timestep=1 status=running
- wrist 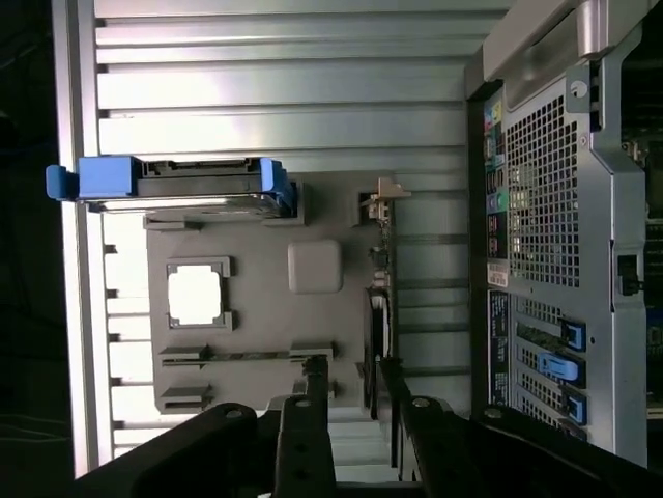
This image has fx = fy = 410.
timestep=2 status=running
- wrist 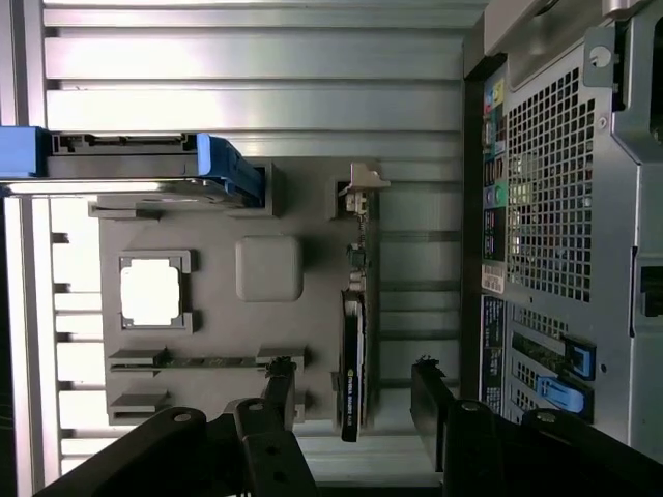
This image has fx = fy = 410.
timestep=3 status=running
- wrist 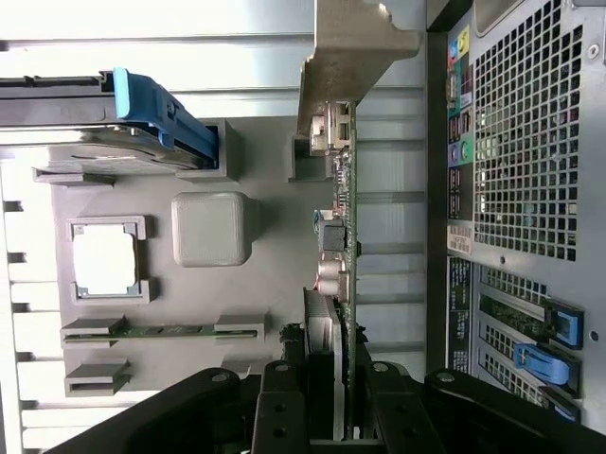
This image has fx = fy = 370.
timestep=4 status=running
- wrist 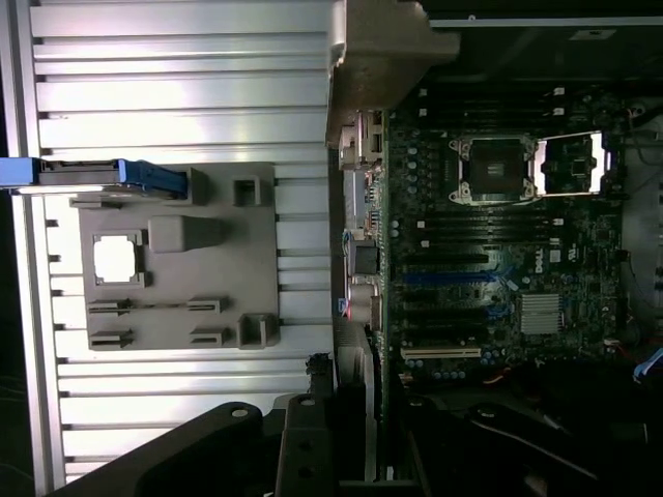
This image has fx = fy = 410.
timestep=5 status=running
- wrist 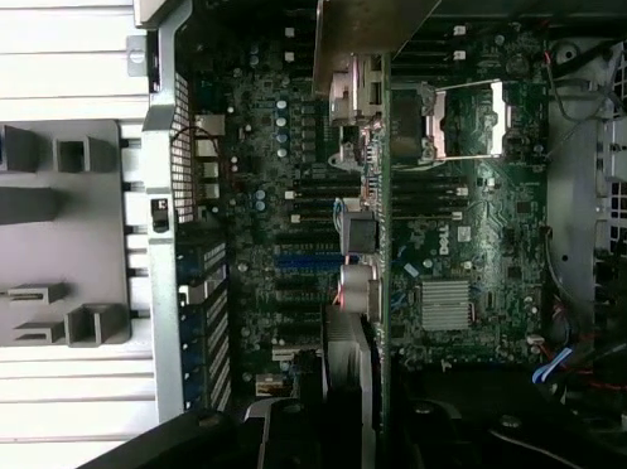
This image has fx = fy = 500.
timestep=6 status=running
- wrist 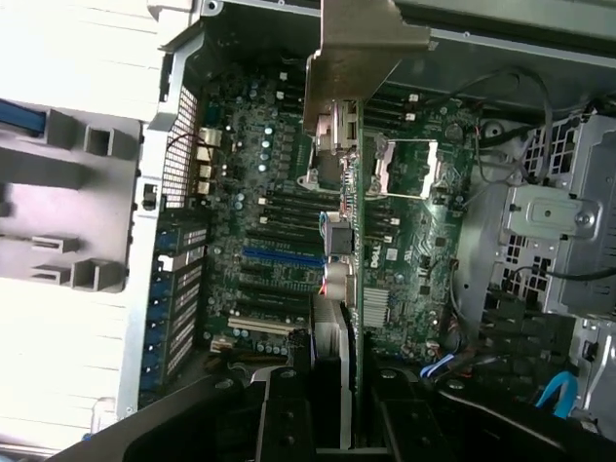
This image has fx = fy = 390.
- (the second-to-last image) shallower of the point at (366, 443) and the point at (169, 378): the point at (366, 443)
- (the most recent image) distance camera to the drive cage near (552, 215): 362mm
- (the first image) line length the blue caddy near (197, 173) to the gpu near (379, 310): 152mm
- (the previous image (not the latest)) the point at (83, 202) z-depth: 456mm
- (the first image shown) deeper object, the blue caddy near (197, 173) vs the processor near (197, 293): the processor
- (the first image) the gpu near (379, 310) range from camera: 286mm
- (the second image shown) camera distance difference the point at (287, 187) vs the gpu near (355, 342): 71mm
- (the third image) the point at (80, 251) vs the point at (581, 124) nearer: the point at (581, 124)
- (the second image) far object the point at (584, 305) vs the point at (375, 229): the point at (375, 229)
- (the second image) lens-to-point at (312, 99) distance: 319mm
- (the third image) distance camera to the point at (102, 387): 268mm
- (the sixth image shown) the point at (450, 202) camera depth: 440mm
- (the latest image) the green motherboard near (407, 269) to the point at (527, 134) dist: 212mm
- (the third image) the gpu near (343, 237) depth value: 137mm
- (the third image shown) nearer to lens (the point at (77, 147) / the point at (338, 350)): the point at (338, 350)
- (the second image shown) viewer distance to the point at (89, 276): 327mm
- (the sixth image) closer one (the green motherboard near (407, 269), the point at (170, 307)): the point at (170, 307)
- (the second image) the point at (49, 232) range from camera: 324mm
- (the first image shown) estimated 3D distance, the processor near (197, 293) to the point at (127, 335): 86mm
